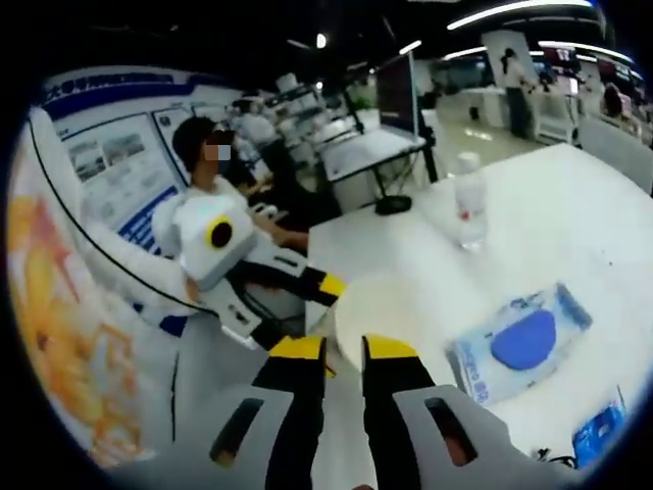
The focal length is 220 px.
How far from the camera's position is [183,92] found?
1.783 meters

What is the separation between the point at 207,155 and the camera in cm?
74.1

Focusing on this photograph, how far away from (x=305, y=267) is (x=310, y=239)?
391 millimetres

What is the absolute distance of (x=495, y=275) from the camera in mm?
288

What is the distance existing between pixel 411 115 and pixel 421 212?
0.245 m

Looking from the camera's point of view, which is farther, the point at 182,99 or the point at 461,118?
the point at 461,118

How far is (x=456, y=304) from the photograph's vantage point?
284 mm

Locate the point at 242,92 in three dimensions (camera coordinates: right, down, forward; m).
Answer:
(-2.070, -3.142, 3.512)

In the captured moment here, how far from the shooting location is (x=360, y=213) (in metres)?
0.599

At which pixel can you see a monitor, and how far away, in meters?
[396,90], 0.487 meters

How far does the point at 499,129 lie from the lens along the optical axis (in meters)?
2.788

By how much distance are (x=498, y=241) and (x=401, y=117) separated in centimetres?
40.7

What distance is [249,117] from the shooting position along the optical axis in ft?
6.321

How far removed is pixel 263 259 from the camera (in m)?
0.201

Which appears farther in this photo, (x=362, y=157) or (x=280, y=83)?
(x=280, y=83)

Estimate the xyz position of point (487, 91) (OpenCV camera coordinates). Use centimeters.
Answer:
(266.5, -264.8, 249.2)

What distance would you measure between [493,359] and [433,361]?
84 millimetres

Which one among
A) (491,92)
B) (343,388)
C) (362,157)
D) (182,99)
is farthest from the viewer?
(491,92)
